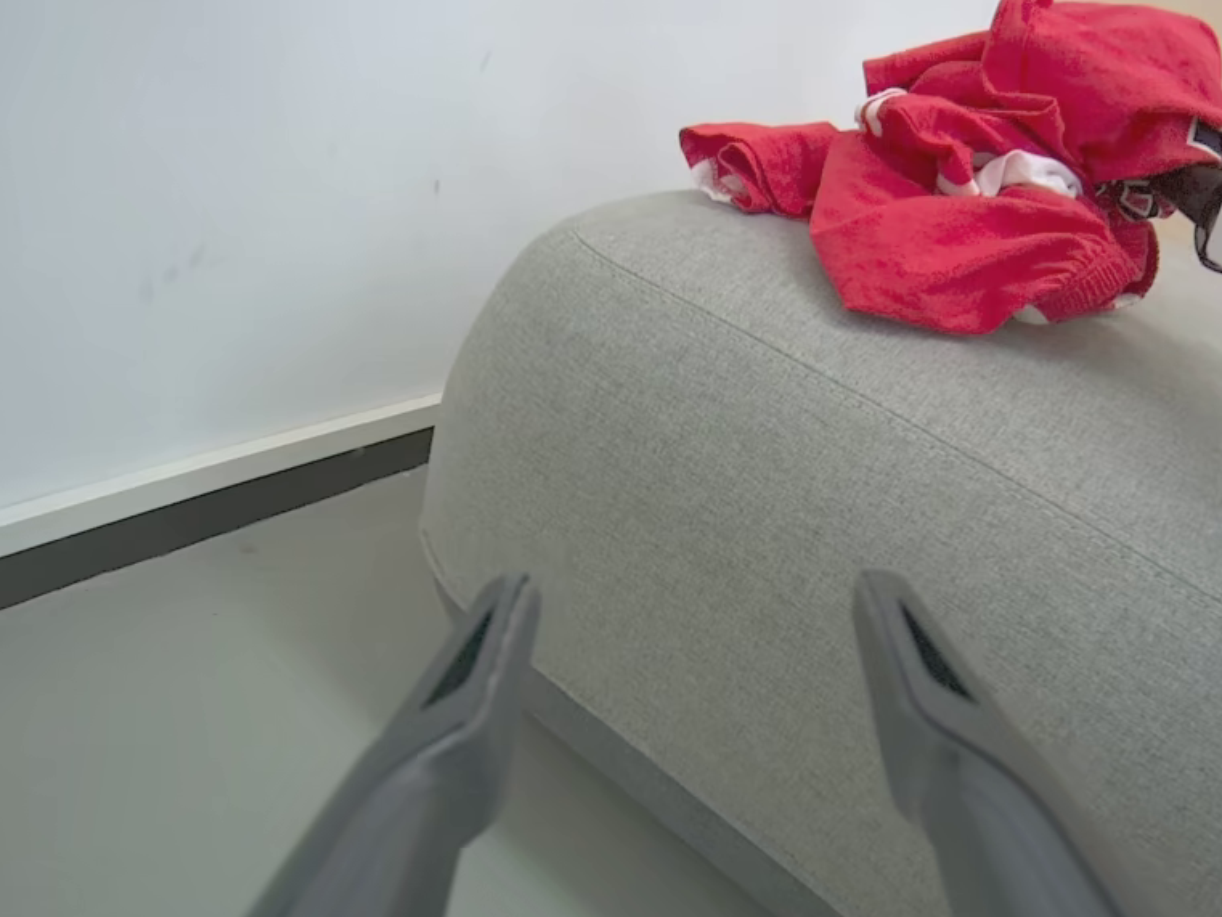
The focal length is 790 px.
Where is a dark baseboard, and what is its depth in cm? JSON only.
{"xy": [392, 455], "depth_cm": 69.7}
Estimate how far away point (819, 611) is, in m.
0.33
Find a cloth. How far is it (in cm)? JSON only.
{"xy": [1063, 101], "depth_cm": 36.1}
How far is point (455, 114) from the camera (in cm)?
56.6
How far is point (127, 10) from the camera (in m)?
0.38
